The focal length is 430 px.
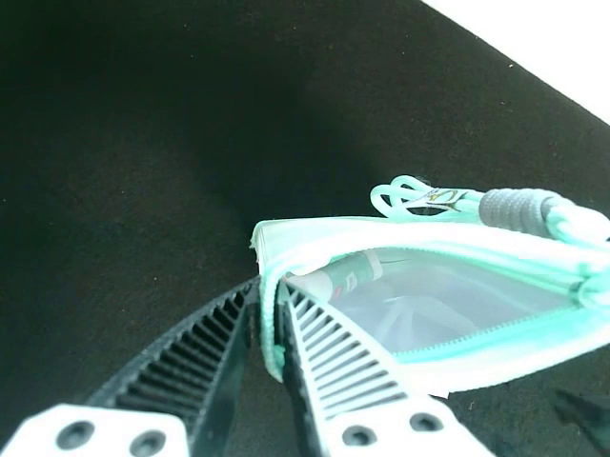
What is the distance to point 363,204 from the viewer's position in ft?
0.973

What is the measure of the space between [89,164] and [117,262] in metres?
0.067

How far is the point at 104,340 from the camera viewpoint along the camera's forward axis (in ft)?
0.889

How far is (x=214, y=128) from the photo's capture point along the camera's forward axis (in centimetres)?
29.1

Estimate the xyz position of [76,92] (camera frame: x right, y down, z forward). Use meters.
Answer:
(-0.149, -0.092, 0.283)

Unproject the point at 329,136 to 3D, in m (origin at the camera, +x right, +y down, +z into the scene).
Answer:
(0.017, -0.067, 0.299)

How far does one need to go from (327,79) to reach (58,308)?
0.762 feet

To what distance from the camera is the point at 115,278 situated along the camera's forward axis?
276 mm

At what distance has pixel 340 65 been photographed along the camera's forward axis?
305mm

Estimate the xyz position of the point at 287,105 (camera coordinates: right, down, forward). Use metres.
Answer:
(-0.012, -0.088, 0.298)

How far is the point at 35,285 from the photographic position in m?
0.270

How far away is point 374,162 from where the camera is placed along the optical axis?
0.988ft

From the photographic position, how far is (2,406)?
26.1cm

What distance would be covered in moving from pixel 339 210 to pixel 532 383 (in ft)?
0.592

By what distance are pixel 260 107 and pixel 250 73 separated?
24 mm

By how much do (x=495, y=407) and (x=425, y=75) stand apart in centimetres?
23.8

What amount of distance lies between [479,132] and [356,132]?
0.299 feet

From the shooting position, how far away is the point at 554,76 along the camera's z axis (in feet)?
1.061
